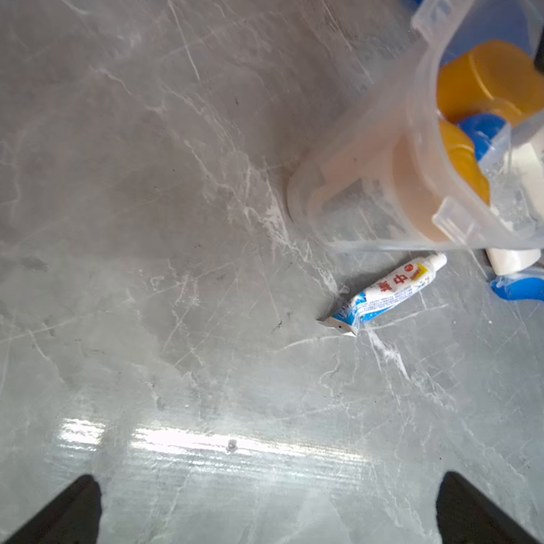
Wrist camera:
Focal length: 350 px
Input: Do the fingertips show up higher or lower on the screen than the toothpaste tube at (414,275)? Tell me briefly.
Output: The fingertips are lower in the image.
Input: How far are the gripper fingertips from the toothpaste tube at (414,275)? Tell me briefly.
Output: The straight-line distance between the gripper tips and the toothpaste tube at (414,275) is 18.9 centimetres.
